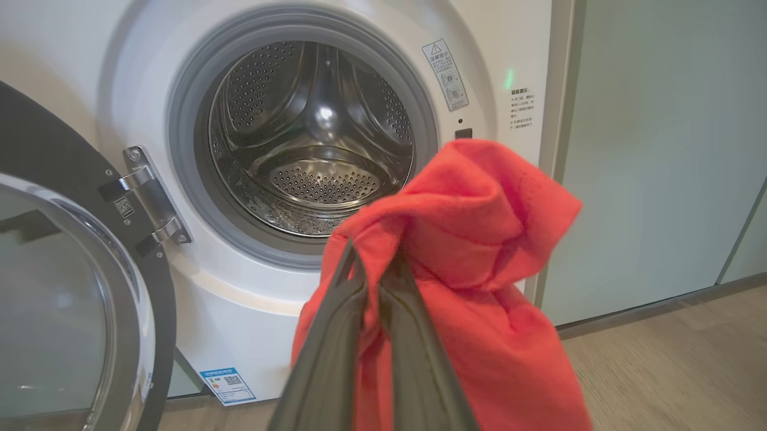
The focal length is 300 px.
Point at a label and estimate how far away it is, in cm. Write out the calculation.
Location: (435, 49)
Endpoints: (432, 43), (461, 106)
Size in pixels = sqrt((461 - 432)**2 + (106 - 43)**2) = 69 px
Actual size ~ 7.9 cm
Distance = focal length * actual size / size in pixels = 300 * 7.9 / 69 = 34.3 cm
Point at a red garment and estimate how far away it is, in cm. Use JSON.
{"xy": [477, 219], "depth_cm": 8.5}
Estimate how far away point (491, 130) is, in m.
0.367
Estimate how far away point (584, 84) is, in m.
0.351
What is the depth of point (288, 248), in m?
0.448
